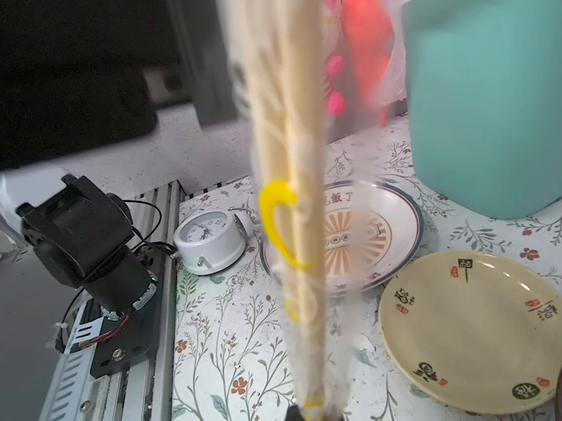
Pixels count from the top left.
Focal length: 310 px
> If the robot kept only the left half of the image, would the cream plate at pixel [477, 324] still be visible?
No.
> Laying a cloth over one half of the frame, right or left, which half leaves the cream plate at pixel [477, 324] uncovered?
Left.
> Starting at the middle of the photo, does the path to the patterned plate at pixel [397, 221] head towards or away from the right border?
Towards.
